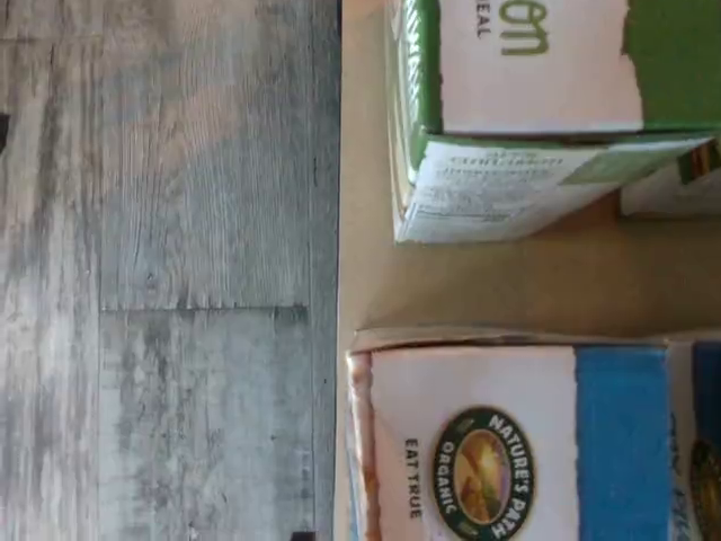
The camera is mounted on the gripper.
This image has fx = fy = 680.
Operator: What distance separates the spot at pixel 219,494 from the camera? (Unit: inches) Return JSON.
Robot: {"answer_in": 16.4}
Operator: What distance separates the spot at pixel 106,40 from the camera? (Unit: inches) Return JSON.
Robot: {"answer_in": 17.4}
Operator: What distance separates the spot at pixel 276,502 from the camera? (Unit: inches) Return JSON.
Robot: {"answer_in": 16.3}
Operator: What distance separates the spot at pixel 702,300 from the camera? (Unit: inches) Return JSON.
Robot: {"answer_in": 13.1}
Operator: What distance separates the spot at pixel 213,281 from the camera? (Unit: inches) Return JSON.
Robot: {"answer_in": 16.8}
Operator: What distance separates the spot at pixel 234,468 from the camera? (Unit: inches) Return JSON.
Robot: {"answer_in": 16.4}
